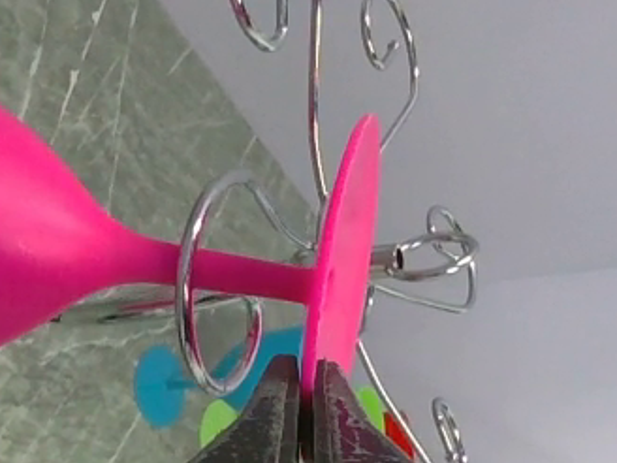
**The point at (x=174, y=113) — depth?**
0.764 metres

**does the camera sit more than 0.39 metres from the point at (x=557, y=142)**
yes

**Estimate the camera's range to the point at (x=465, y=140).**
0.867 metres

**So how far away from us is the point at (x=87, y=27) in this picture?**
0.660 metres

